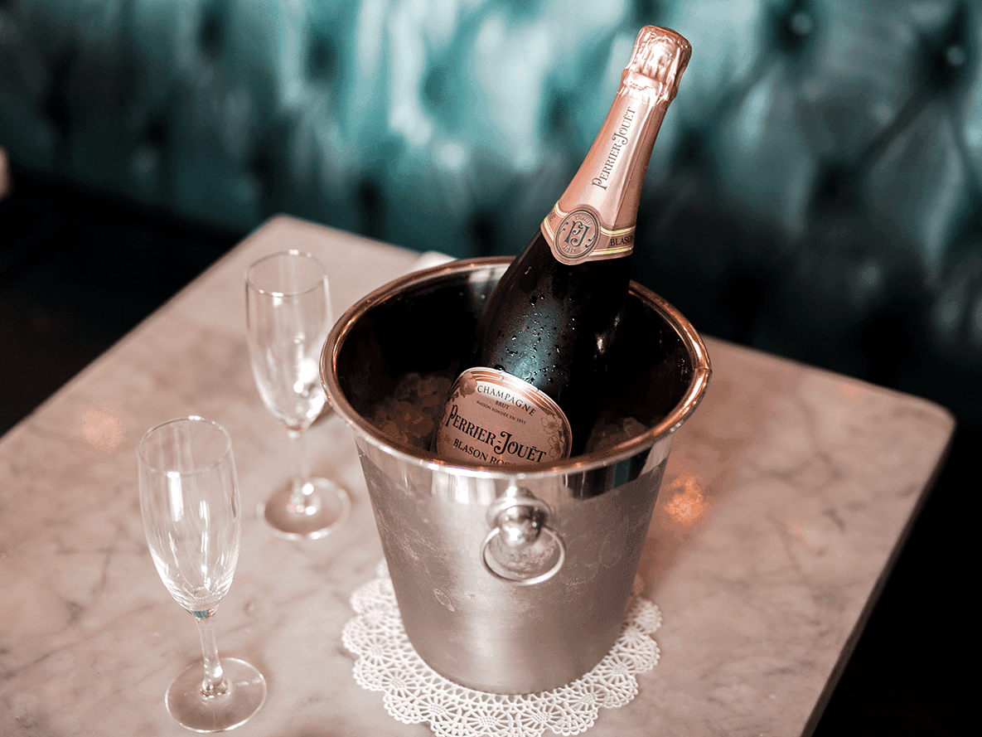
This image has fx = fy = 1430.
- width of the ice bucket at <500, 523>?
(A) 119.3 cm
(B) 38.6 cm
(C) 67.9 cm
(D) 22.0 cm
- D
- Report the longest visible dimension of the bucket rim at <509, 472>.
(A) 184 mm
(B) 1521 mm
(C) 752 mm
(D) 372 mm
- A
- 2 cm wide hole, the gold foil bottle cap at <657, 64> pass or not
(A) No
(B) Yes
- A
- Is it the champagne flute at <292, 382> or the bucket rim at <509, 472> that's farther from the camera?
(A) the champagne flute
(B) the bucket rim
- A
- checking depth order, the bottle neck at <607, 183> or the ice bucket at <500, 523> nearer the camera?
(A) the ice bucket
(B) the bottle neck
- A
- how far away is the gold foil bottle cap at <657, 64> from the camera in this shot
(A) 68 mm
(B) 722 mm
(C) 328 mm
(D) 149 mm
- B
